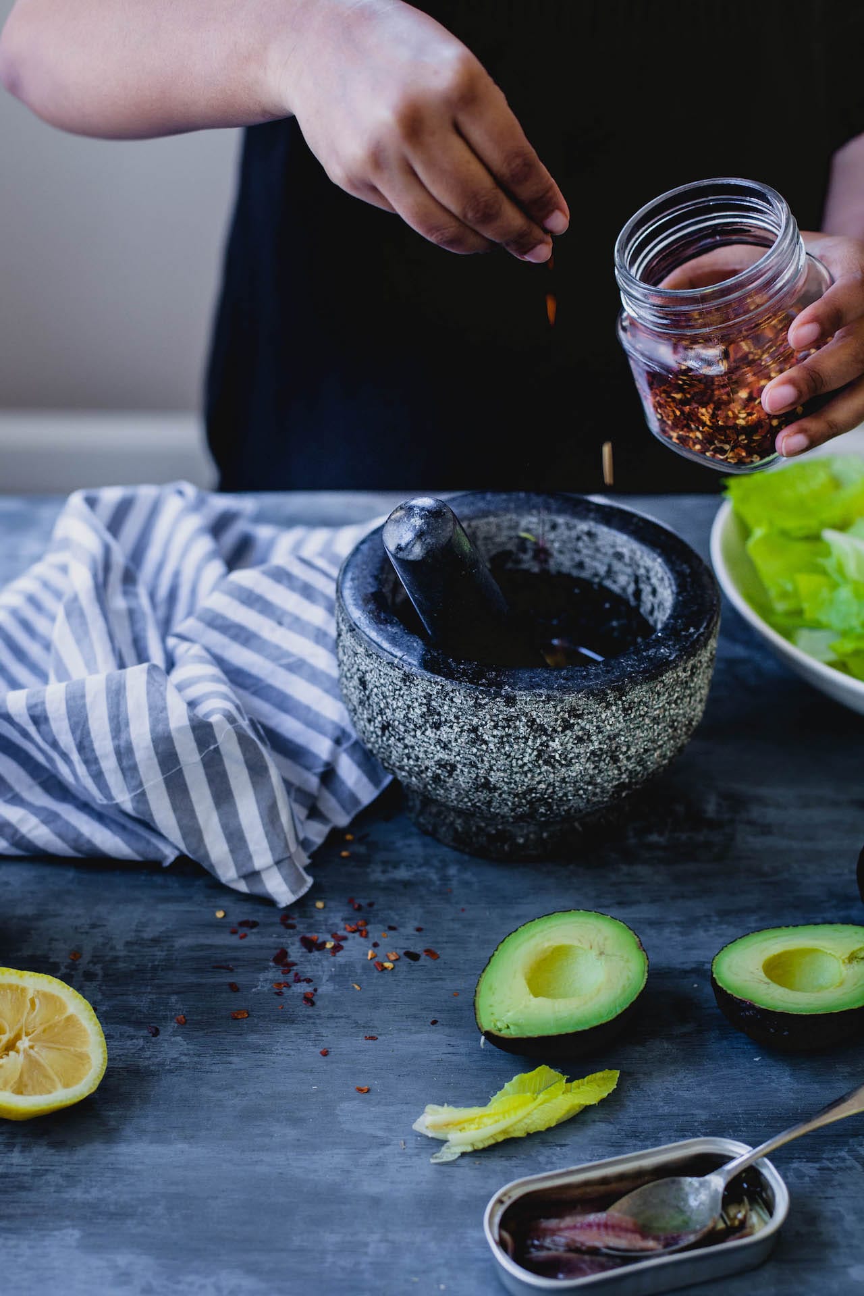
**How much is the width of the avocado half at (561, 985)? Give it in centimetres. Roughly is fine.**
7 cm

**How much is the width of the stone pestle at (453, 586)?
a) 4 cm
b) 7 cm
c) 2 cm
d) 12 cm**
a

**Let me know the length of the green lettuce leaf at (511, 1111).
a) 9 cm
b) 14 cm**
a

